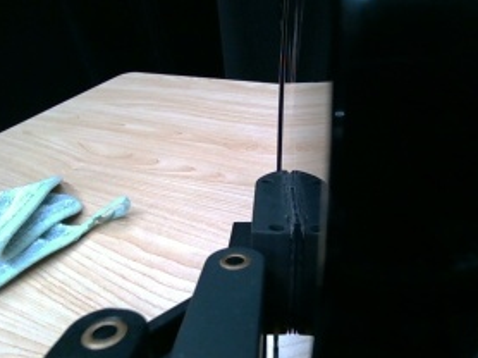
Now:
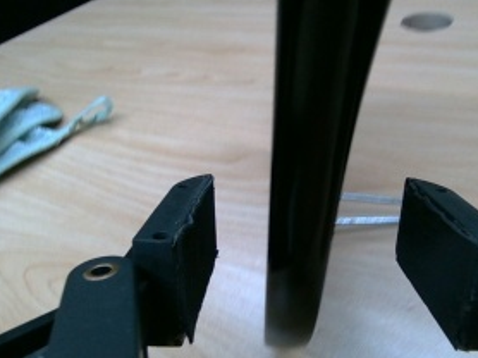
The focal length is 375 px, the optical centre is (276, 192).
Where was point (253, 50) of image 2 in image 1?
[264, 148]
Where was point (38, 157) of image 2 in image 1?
[57, 254]
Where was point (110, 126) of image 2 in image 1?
[126, 223]
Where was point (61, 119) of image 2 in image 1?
[80, 212]
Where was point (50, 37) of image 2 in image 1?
[75, 113]
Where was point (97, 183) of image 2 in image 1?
[111, 289]
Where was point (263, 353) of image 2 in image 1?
out of view
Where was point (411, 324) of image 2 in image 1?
out of view
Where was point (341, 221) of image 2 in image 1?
hidden
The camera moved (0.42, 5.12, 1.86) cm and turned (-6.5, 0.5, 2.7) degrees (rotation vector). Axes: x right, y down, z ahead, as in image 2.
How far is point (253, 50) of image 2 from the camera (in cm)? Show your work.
In image 1: (264, 148)
Lens distortion: small
Corrected for the turn = (264, 148) rotated by (6.5, -0.5, -2.7) degrees = (257, 105)
Shift in y = 105 - 50 = 55 px
Pixels from centre = 105 - 192 = -87 px
Depth = (focal length · move down - pixels from centre · move ahead) / shift = (375 · 5.12 - (-87) · 1.86) / 55 = (1920 - (-161.82)) / 55 = 2081.82 / 55 = 37.9 cm
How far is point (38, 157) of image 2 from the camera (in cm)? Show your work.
In image 1: (57, 254)
Lens distortion: small
Corrected for the turn = (57, 254) rotated by (6.5, -0.5, -2.7) degrees = (58, 221)
Shift in y = 221 - 157 = 64 px
Pixels from centre = 221 - 192 = 29 px
Depth = (focal length · move down - pixels from centre · move ahead) / shift = (375 · 5.12 - 29 · 1.86) / 64 = (1920 - 53.94) / 64 = 1866.06 / 64 = 29.2 cm
